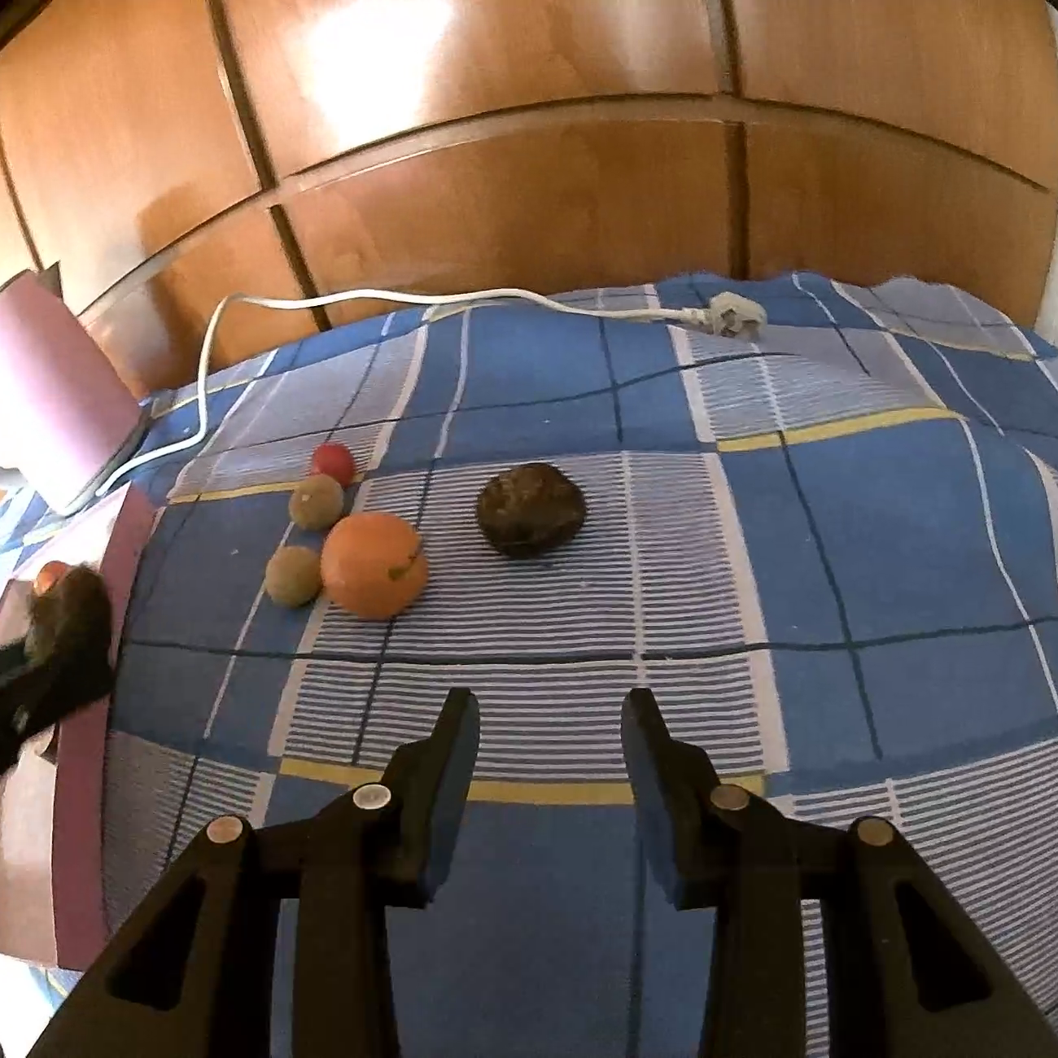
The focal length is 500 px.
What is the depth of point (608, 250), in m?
0.348
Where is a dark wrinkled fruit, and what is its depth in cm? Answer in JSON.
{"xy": [530, 509], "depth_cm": 18.6}
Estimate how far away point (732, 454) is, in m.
0.216
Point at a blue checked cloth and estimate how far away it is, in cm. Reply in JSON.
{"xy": [892, 560], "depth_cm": 16.7}
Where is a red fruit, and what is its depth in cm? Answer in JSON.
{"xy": [331, 456], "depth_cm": 23.7}
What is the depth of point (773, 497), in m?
0.196
